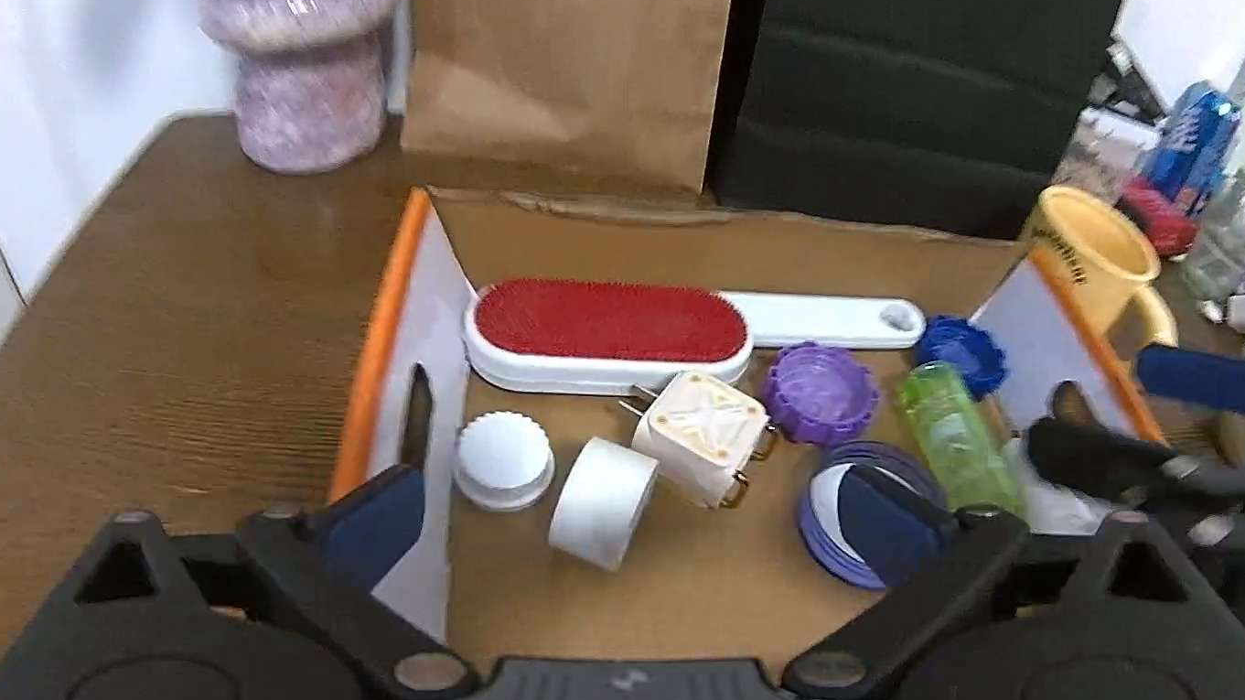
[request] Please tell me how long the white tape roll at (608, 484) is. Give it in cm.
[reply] 4.2
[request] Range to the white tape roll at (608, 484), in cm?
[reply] 22.4
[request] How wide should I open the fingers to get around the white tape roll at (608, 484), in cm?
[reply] 2.8
